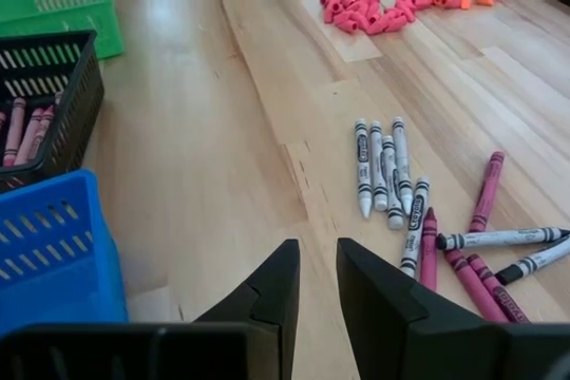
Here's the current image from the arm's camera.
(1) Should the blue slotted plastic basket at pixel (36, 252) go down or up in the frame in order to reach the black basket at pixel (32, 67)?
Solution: Up
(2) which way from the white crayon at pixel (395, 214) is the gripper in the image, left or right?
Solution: Left
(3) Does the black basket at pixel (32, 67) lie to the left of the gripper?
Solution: Yes
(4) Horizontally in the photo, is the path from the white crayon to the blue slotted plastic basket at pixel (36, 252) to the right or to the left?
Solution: Left
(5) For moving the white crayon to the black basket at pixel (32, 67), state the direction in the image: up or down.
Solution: Up
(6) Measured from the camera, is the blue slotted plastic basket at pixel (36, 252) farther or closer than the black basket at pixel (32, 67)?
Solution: Closer
